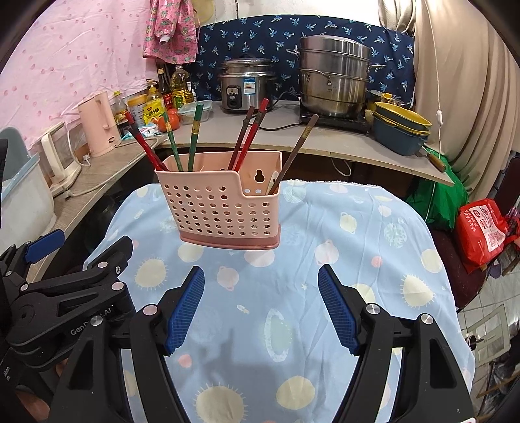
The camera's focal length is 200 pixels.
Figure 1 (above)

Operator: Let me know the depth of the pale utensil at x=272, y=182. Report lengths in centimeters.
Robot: 30.7
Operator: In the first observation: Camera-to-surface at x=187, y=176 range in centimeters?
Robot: 25.3
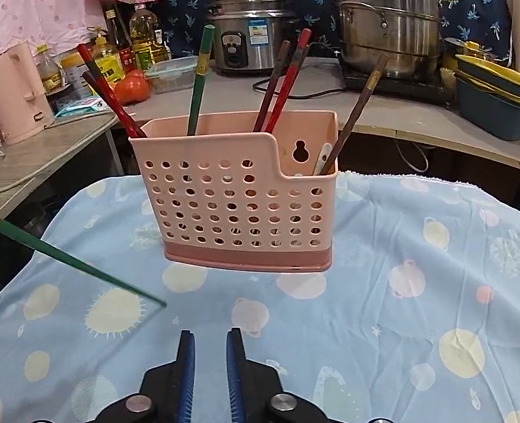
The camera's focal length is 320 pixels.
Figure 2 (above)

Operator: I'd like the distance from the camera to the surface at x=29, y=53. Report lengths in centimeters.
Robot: 52.1
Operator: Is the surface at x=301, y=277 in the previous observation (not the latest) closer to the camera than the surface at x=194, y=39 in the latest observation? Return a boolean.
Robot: True
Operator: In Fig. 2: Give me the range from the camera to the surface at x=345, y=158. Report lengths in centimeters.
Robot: 67.8
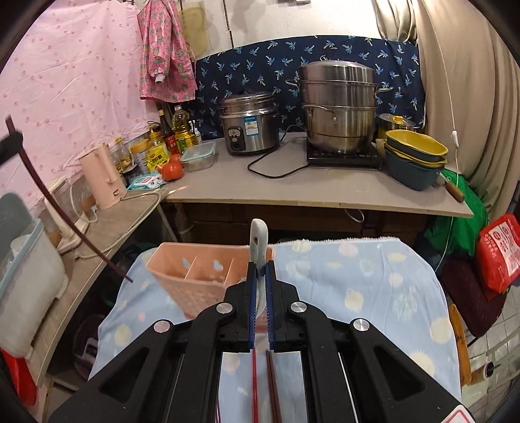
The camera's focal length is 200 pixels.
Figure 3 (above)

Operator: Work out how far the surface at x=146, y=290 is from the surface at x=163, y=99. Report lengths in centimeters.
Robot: 95.7
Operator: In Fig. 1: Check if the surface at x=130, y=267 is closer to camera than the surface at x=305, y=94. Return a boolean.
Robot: True
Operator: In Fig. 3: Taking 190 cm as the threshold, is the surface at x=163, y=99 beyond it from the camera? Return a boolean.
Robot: False
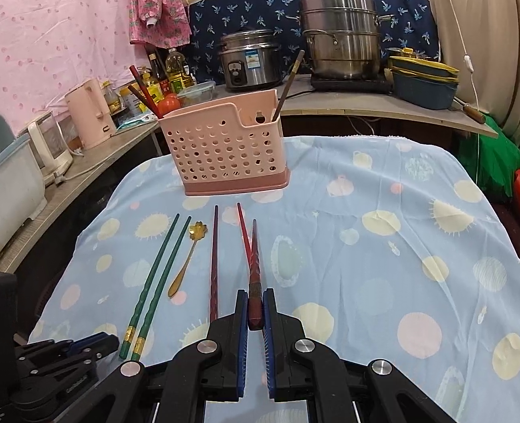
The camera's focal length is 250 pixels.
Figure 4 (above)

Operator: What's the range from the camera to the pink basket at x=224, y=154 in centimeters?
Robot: 36.6
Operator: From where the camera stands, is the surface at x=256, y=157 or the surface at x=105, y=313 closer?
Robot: surface at x=105, y=313
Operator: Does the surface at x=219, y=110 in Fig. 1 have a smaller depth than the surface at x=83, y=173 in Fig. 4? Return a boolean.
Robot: False
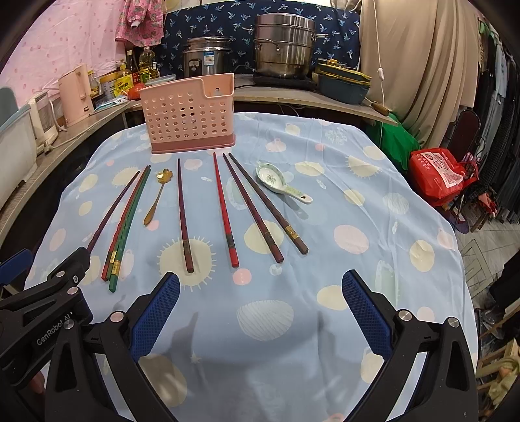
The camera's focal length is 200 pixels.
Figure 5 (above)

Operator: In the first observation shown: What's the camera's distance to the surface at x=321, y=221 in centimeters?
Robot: 35.3
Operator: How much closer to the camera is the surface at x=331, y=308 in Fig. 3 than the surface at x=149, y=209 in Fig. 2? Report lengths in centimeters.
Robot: 11.8
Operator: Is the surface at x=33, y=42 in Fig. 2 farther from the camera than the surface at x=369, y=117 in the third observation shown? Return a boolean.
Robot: True
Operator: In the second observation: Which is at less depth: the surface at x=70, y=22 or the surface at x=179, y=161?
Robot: surface at x=179, y=161
